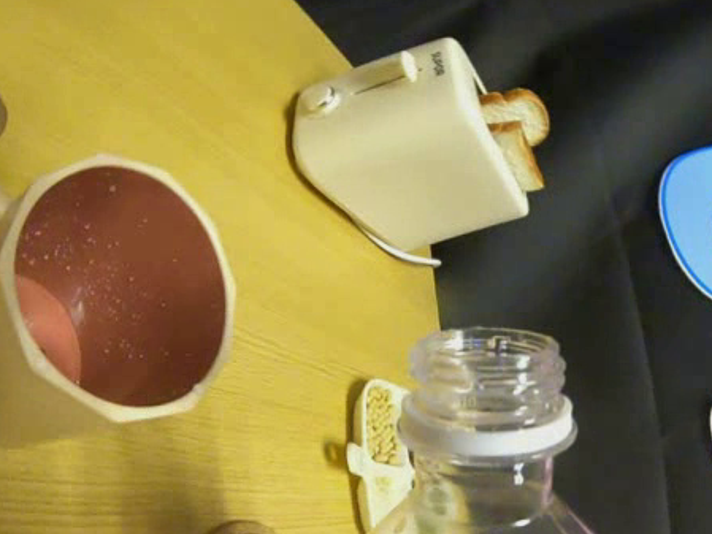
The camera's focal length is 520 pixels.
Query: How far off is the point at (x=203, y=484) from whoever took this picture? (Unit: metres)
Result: 0.239 m
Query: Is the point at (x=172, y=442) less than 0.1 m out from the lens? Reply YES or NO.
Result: NO
